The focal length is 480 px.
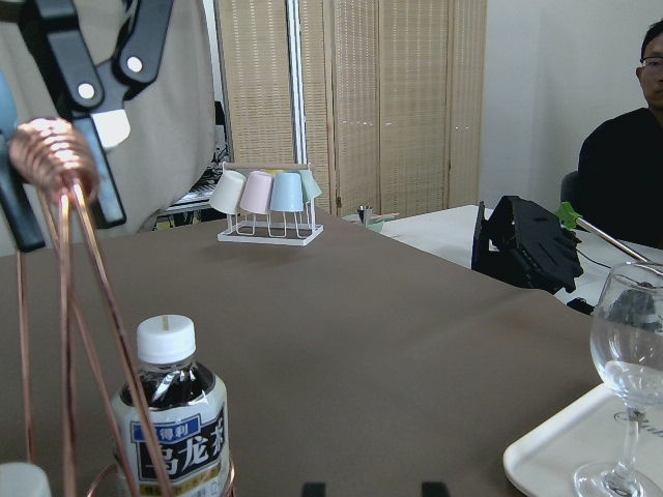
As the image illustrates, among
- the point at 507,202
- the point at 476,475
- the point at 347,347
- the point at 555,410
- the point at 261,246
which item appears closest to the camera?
the point at 476,475

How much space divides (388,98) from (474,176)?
775 millimetres

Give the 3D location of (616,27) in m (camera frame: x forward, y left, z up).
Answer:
(2.364, -1.409, 1.090)

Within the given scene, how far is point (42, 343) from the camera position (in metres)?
0.699

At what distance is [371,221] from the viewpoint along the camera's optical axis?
1.400 m

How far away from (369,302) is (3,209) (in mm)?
658

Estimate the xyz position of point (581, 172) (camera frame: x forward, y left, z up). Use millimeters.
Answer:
(1467, -763, 229)

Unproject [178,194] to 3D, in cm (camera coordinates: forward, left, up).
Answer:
(182.7, 58.8, 20.2)

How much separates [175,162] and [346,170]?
0.680 m

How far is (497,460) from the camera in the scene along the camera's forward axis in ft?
1.467

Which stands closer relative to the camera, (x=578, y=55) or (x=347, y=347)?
(x=347, y=347)

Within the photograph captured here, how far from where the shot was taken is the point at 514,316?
0.716 metres

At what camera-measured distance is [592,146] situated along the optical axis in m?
1.454

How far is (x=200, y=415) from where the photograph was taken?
0.849 feet

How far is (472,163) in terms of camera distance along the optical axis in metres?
2.633

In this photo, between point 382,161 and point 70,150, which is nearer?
point 70,150

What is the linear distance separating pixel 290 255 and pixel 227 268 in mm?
141

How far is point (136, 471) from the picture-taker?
0.264 m

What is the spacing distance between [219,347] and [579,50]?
2672mm

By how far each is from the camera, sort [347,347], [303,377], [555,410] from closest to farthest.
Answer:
[555,410] < [303,377] < [347,347]

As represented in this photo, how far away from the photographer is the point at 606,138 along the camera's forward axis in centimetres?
143.2

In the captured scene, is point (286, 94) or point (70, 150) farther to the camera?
point (286, 94)

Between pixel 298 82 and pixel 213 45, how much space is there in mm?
696
